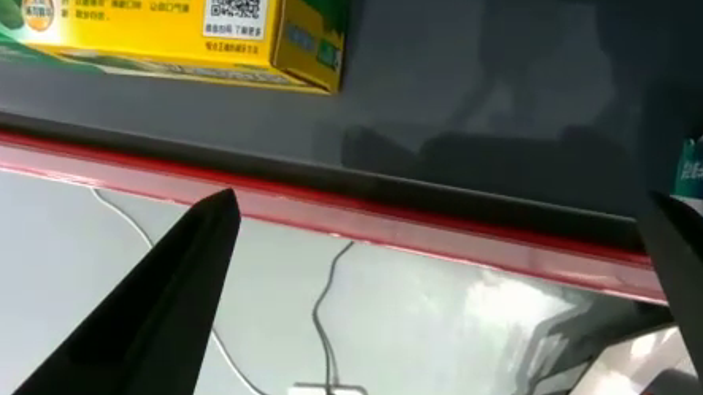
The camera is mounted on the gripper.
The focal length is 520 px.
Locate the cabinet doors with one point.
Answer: no cabinet doors visible
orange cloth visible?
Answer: no
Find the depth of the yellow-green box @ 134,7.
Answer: 6.1 inches
